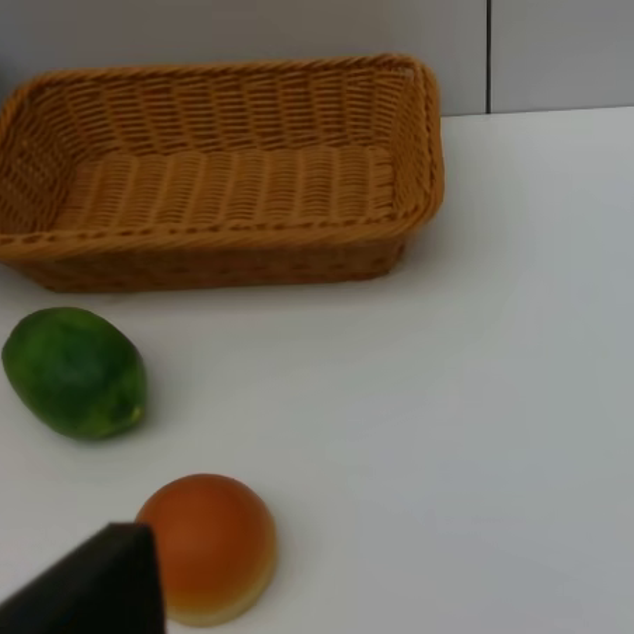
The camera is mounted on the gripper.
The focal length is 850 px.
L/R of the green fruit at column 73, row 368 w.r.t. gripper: Left.
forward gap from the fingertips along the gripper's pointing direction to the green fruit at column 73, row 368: 0.306 m.
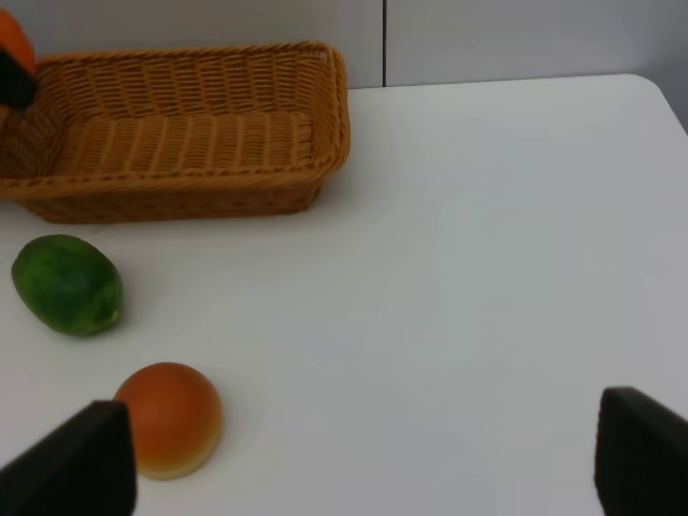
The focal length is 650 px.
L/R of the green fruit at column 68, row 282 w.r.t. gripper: Left.
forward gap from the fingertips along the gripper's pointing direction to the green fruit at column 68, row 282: 0.305 m.
